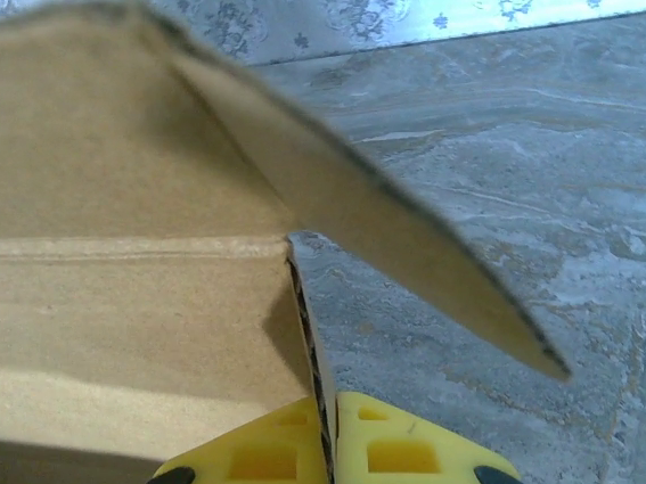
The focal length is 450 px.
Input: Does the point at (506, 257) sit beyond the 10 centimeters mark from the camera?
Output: Yes
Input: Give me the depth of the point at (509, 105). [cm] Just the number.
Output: 31.3
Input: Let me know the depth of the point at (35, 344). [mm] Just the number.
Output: 115
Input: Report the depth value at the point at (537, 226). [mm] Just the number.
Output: 253
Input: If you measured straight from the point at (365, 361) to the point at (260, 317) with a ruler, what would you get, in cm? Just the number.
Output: 14.1
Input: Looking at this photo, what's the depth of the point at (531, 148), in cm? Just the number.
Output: 28.7
